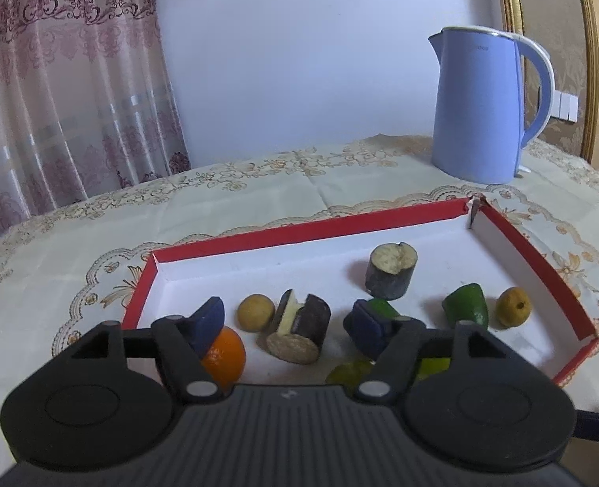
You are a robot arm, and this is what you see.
measured depth of pixel [486, 294] (centimetres): 20
foreground pick, the patterned curtain at pixel [59, 93] vs the green fruit at pixel [466, 310]: green fruit
3D dist the patterned curtain at pixel [59, 93] to the orange at pixel [225, 357] (centimetres): 89
viewer distance to pixel [94, 148] (centimetres): 72
farther target (the red tray at pixel [296, 229], the brownish round fruit at pixel [256, 312]): red tray
the orange at pixel [225, 357] or pixel [178, 153] in front: orange at pixel [225, 357]
depth of pixel [428, 243] (centimetres): 25
depth at pixel [449, 92] (centimetres): 34
